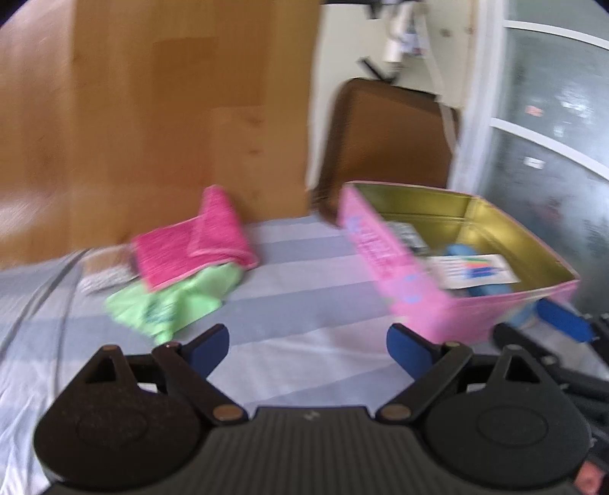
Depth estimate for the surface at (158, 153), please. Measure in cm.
about 39.0 cm
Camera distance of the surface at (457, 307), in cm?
about 22.3 cm
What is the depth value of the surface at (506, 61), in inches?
about 16.6 in
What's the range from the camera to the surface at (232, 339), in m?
about 0.251 m
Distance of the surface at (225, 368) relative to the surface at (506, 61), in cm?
about 80.0 cm
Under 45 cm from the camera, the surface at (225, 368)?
yep
